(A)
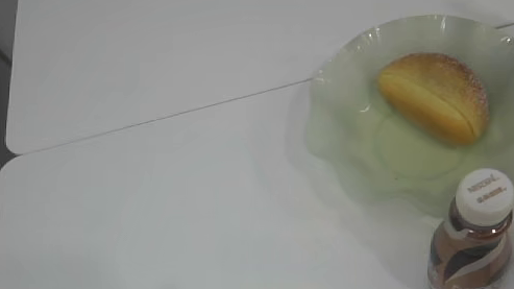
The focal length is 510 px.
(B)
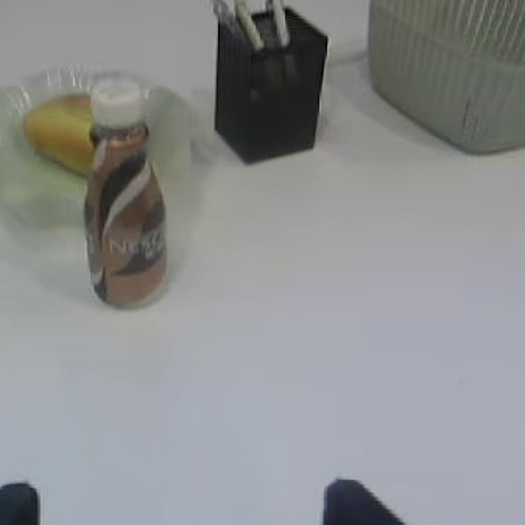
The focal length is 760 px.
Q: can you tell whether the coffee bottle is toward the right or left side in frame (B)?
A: left
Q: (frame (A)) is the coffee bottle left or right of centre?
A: right
